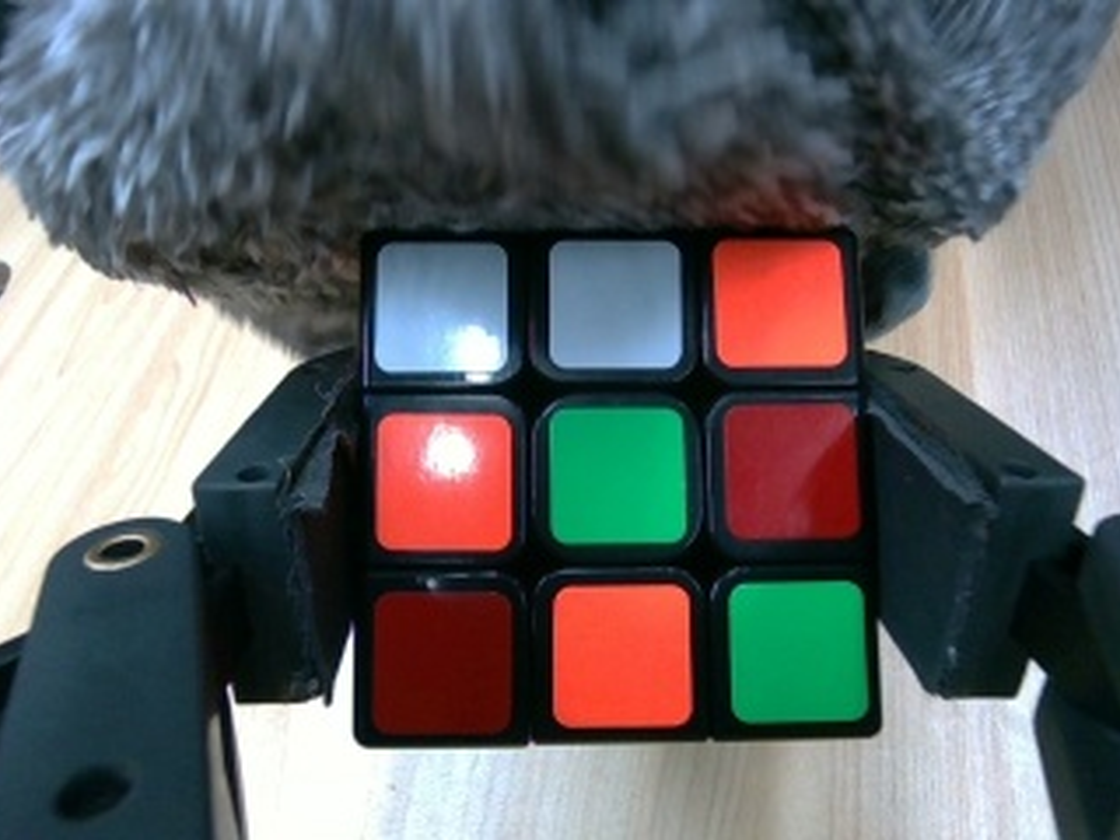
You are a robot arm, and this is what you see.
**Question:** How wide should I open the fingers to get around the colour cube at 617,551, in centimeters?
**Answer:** around 5.8 centimeters

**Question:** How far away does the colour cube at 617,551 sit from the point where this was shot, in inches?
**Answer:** around 3.4 inches

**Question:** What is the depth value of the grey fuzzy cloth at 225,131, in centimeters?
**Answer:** around 8.2 centimeters

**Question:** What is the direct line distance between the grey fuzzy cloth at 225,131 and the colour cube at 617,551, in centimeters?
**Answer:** around 6.3 centimeters

